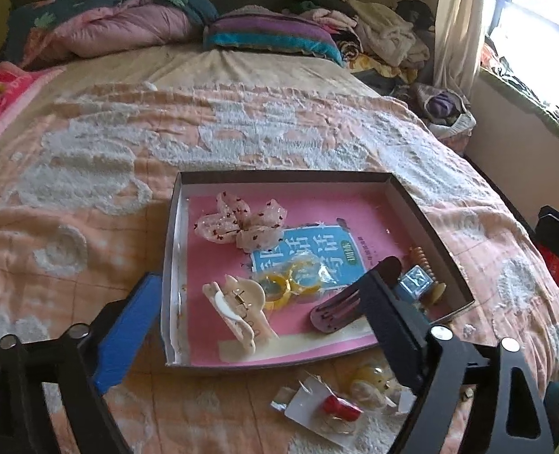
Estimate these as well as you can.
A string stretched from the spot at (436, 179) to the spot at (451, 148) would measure 112.5 centimeters.
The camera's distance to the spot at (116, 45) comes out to 80.2 centimeters.
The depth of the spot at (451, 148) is 131.0 centimeters.
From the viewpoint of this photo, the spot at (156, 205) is 31.2 centimeters away.
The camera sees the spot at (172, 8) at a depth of 83.0 centimeters.
